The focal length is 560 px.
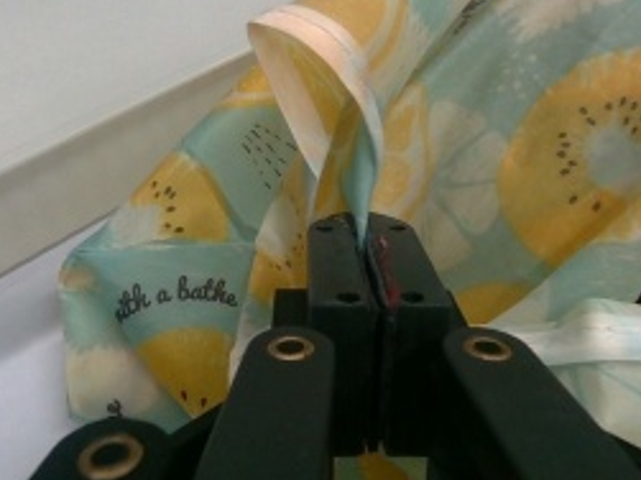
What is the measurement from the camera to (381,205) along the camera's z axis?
0.361 feet

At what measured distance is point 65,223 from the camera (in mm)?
145

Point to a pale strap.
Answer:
(343, 47)

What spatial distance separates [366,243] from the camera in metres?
0.10

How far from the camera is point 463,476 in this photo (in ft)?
0.23

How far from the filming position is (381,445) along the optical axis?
82 mm

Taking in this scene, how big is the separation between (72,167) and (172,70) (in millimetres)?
83

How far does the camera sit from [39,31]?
205mm

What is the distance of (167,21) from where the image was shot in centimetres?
22.1

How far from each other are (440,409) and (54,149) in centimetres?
10.2

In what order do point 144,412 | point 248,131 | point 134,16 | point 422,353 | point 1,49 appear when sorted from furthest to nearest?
point 134,16
point 1,49
point 248,131
point 144,412
point 422,353

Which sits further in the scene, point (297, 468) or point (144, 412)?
point (144, 412)

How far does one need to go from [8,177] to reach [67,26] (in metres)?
0.12

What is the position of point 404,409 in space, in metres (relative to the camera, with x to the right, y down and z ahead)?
(0.012, 0.024, 0.079)

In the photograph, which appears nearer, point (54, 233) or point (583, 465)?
point (583, 465)

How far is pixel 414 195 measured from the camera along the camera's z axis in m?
0.11

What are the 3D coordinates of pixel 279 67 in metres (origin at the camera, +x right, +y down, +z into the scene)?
(-0.007, -0.029, 0.094)

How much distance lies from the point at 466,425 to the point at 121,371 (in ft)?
0.23
